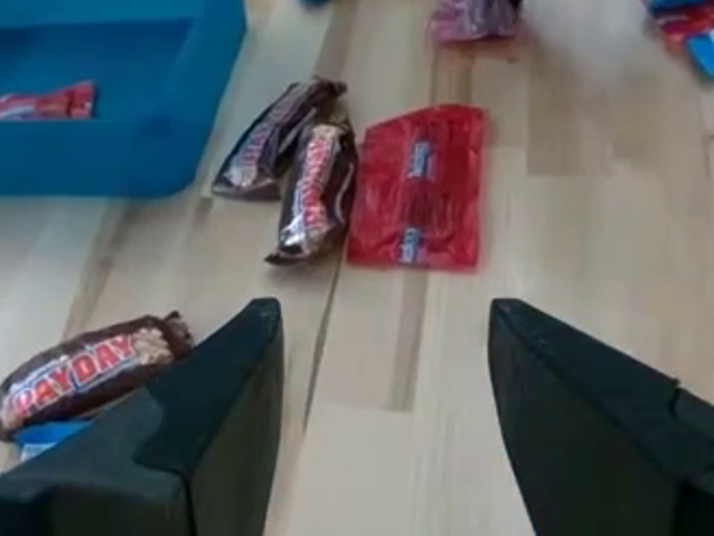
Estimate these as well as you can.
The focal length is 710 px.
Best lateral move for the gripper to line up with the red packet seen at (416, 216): right.
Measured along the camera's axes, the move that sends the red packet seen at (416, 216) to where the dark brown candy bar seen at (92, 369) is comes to 0.146m to the left, 0.065m down and 0.046m back.
